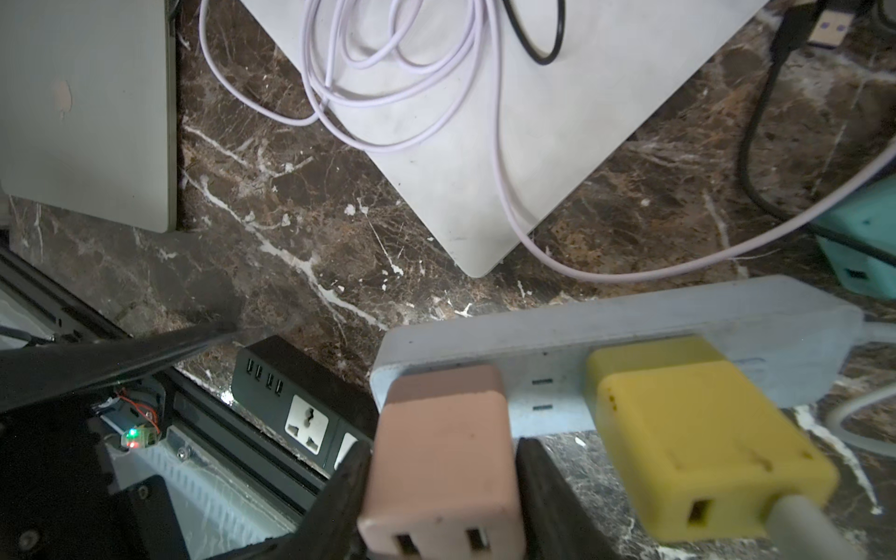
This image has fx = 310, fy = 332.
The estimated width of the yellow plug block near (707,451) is 4 centimetres.
